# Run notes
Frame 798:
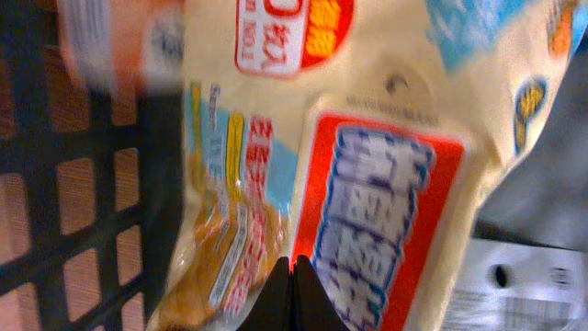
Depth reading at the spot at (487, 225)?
13.4 centimeters
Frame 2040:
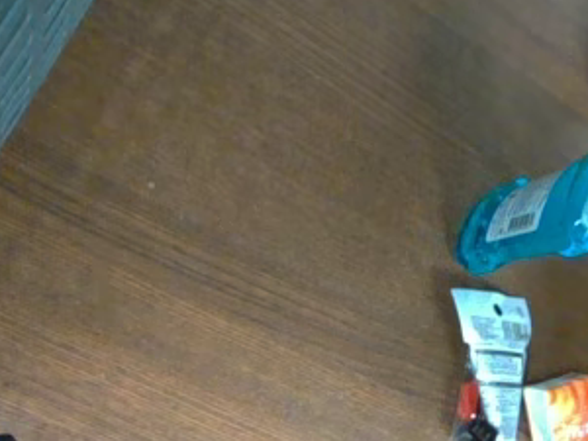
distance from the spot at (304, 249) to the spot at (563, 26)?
30.9 centimeters
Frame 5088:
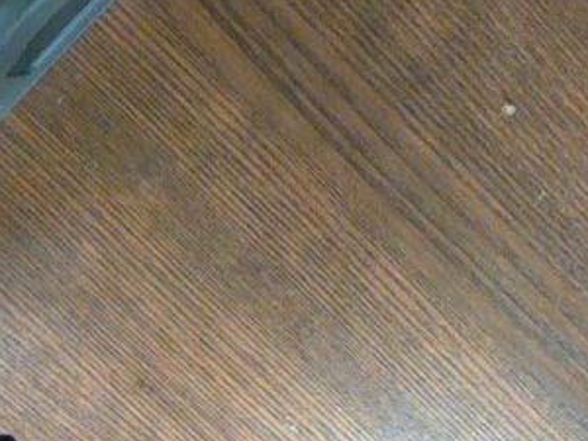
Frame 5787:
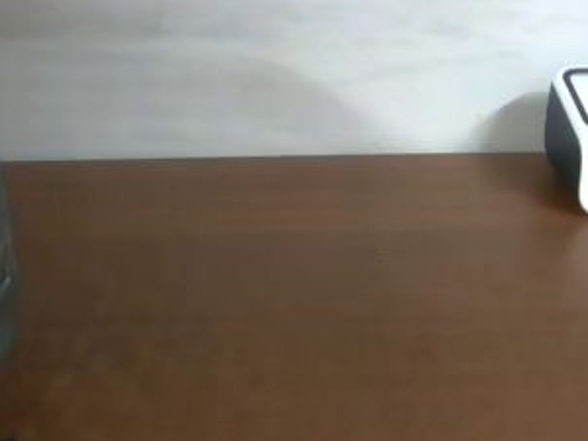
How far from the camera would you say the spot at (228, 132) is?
63.0 centimeters
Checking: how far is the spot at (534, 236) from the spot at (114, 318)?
30.9 centimeters
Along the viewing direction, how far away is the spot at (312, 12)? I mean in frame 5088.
18.1 centimeters
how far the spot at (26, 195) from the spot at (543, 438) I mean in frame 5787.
47.7 centimeters
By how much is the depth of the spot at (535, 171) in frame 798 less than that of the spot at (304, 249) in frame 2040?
30.2 centimeters
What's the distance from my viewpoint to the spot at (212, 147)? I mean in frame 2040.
42.1 centimeters
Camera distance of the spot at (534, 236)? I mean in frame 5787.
47.7 centimeters
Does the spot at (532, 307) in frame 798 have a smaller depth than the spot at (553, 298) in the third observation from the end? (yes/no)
Yes
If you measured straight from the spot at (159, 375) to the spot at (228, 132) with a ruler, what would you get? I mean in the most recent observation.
31.7 centimeters
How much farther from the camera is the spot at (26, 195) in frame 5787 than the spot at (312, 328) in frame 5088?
39.1 centimeters
